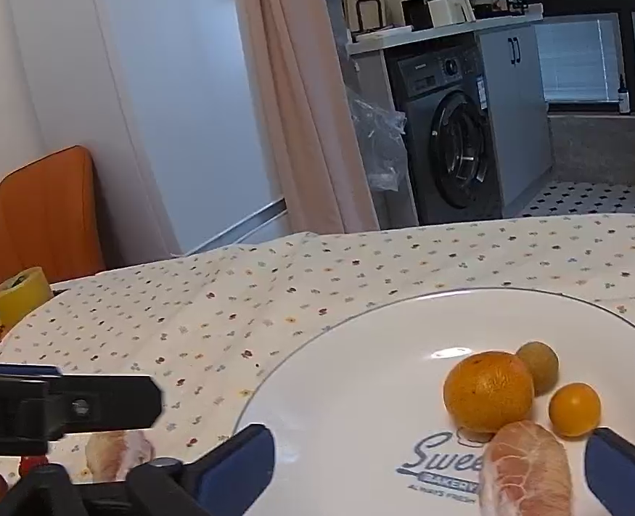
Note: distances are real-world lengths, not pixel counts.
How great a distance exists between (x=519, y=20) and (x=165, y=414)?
7.964 feet

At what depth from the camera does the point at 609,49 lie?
2271 mm

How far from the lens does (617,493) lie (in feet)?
0.303

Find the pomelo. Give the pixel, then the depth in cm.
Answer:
[527,494], 18.3 cm

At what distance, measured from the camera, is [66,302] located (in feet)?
1.988

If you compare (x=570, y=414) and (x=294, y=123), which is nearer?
(x=570, y=414)

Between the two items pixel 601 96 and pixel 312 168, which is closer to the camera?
pixel 312 168

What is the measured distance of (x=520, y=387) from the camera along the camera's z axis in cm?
22.6

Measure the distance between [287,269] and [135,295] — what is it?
191 millimetres

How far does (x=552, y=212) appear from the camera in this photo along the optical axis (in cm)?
225.1

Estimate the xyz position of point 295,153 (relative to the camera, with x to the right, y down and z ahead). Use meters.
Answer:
(-0.058, -0.255, 1.316)

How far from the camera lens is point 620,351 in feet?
0.749

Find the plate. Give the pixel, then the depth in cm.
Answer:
(338, 396), 28.9 cm

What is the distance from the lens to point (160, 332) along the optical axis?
0.447m

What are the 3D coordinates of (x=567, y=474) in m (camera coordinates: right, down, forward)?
(0.102, 0.090, 0.195)

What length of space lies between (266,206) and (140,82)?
0.443 m

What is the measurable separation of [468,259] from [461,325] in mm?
147

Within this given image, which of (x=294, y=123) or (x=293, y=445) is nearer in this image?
(x=293, y=445)

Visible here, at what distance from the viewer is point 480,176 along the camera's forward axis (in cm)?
201.0
